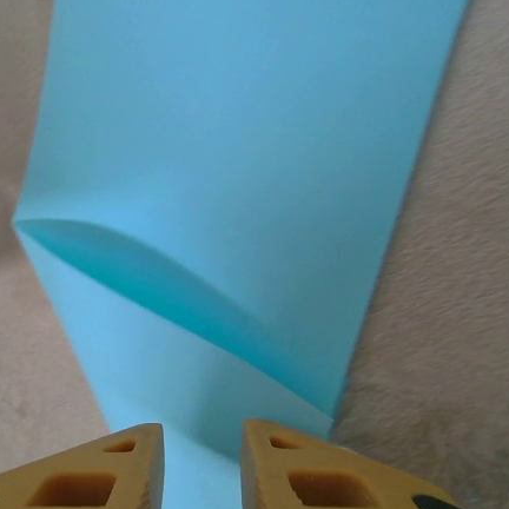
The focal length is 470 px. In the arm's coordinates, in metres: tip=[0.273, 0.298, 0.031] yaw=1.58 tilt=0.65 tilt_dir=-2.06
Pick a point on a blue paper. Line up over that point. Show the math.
Blue paper: at (229, 139)
Where the gripper would land: (240, 415)
Gap right in the image ≈ -0.004 m
Gap up in the image ≈ 0.062 m
Image right, in the arm's axes = (cos(yaw), sin(yaw)) = (cos(1.58), sin(1.58)) = (-0.009, 1.000)
Image up, in the arm's axes = (-sin(yaw), cos(yaw)) = (-1.000, -0.009)
Move = gap right × image right + gap up × image up = -0.004 × (-0.009, 1.000) + 0.062 × (-1.000, -0.009) = (-0.062, -0.005) m
New position = tip + move = (0.273, 0.298) + (-0.062, -0.005) = (0.211, 0.293) m
Distance to move = √((-0.062)² + (-0.005)²) = 0.062 m
Already lined up (within 0.02 m)? 0.062 ≥ 0.02, so no
